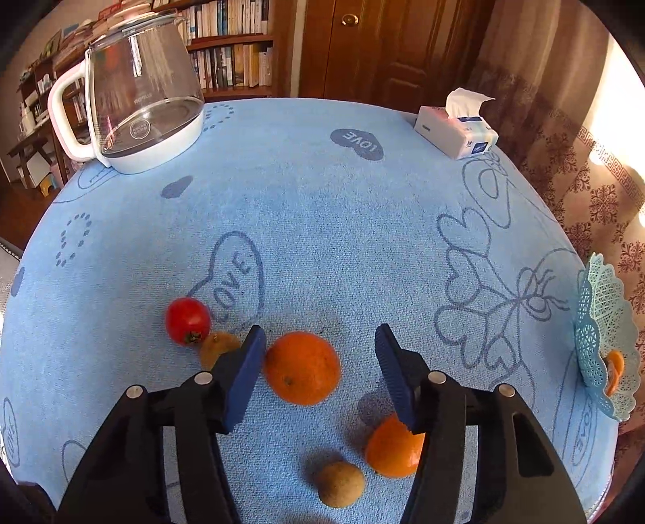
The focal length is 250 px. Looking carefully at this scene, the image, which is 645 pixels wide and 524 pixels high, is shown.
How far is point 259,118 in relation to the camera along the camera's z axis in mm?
292

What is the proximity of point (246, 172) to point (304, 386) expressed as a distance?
0.650 feet

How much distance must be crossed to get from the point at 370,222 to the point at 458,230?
0.092 m

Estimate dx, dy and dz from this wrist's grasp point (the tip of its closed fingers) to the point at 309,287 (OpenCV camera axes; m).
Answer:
(-0.007, -0.020, 0.036)

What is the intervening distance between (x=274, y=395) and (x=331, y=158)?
23.0 cm

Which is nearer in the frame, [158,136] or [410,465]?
[410,465]

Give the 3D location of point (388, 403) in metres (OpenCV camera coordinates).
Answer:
(0.041, 0.083, 0.130)

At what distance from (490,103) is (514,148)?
197 mm

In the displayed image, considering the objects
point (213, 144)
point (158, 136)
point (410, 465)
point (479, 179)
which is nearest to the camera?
point (410, 465)

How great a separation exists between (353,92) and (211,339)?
1.283 meters

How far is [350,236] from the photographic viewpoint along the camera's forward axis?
19.4 cm

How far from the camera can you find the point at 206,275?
0.530 feet

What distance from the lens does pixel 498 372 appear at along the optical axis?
0.140 meters

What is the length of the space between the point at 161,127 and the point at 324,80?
1107 mm

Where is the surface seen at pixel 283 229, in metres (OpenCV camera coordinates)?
(-0.028, -0.028, 0.189)

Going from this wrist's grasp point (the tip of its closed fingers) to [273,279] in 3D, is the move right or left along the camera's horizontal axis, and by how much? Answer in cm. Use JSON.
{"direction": "left", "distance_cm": 3.2}

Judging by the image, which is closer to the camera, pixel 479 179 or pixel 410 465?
pixel 410 465

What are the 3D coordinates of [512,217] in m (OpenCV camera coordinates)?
(0.244, -0.061, 0.241)

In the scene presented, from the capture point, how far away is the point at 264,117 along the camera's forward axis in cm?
29.5

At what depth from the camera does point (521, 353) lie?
5.85 inches

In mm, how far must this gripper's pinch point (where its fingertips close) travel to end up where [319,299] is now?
34

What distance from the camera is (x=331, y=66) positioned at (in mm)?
907

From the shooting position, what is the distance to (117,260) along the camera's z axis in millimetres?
154

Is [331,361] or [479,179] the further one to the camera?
[479,179]

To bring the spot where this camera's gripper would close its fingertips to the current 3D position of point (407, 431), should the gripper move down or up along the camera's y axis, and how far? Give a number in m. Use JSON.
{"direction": "down", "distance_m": 0.046}

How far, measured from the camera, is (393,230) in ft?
0.663

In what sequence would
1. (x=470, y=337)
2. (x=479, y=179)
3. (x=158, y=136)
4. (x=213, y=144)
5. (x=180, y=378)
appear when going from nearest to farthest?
(x=180, y=378)
(x=470, y=337)
(x=158, y=136)
(x=213, y=144)
(x=479, y=179)
